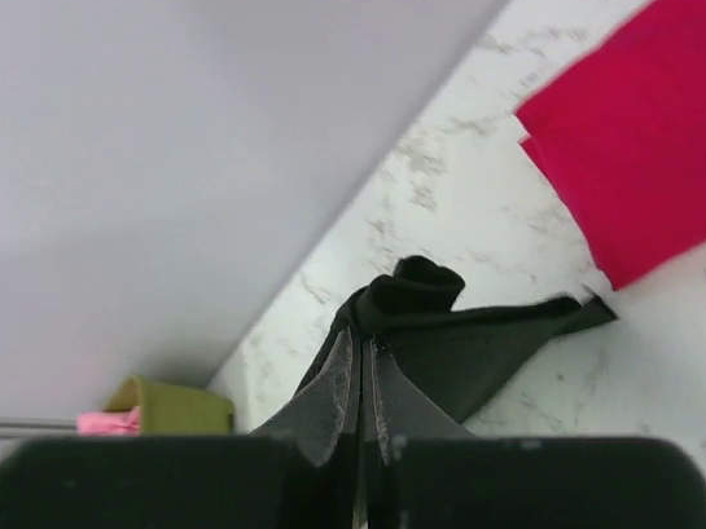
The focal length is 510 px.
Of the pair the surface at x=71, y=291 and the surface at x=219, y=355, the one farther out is the surface at x=219, y=355.
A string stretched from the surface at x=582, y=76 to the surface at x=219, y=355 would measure 744 mm.
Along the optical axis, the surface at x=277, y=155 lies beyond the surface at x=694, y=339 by 308 mm.
